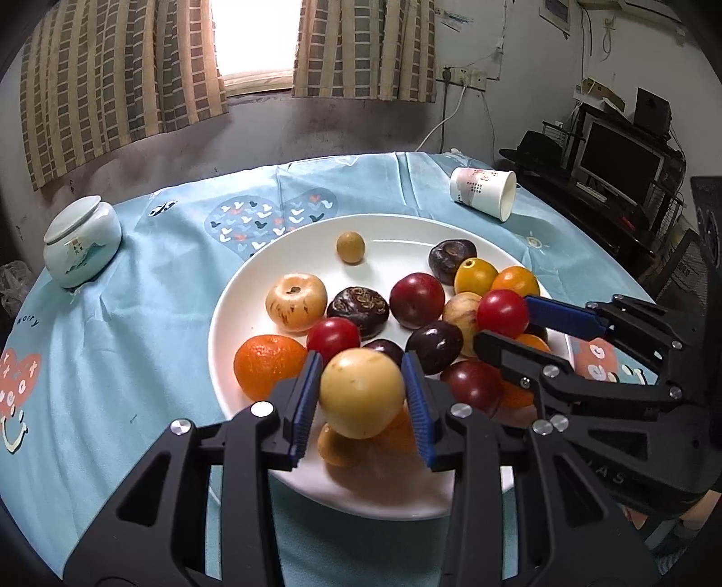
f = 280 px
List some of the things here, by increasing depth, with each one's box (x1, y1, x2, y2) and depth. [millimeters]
- white plate: [208, 214, 571, 520], 112 mm
- small brown longan: [317, 424, 369, 468], 113 mm
- yellow cherry tomato: [491, 266, 540, 298], 162 mm
- dark wrinkled date: [327, 286, 389, 339], 185 mm
- yellow cherry tomato: [454, 257, 498, 296], 194 mm
- dark wrinkled date: [428, 239, 477, 285], 233 mm
- small brown longan: [336, 231, 365, 264], 244 mm
- white paper cup: [450, 168, 516, 222], 316 mm

